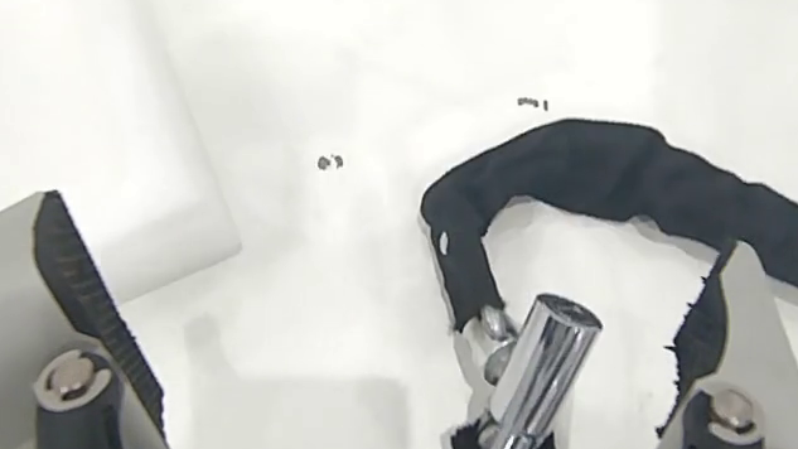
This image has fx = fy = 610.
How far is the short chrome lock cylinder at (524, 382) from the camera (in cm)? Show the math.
Actual size ≈ 1.7 cm
Endpoints: (501, 371), (563, 401)
Size in the image = √((563 - 501)² + (401 - 371)²) = 69 px
Depth = focal length · actual size / size in the image = 610 · 1.7 / 69 = 15.0 cm
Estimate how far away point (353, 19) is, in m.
0.245
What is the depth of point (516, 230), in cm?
21.6
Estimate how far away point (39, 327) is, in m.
0.088
